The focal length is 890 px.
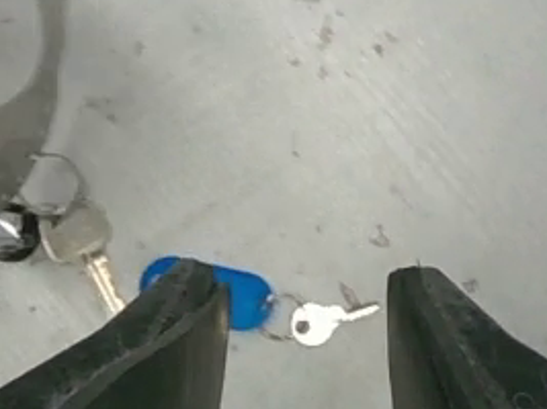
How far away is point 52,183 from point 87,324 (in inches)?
2.13

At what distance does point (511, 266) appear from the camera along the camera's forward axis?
1.065ft

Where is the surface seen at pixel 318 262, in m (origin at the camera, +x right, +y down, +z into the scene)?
(0.017, 0.021, 0.329)

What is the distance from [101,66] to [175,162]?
0.153ft

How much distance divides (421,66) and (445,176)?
0.043 meters

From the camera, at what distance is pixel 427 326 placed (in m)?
0.107

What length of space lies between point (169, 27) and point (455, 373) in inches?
10.54

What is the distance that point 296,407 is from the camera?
0.327 m

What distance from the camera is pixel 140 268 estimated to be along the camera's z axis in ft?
1.095

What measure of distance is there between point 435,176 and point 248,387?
0.339 feet

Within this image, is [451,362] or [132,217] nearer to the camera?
[451,362]

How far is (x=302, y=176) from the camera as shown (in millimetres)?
332

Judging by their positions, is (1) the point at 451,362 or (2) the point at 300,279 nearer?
(1) the point at 451,362

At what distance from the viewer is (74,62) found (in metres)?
0.340

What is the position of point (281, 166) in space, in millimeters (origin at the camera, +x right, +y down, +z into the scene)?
(3, -14, 332)

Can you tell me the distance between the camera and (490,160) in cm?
32.7

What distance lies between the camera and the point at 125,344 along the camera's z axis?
0.103 m

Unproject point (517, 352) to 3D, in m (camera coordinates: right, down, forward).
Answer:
(0.027, 0.016, 0.098)

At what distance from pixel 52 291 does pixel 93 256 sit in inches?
0.78

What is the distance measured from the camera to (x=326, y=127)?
33.2 cm
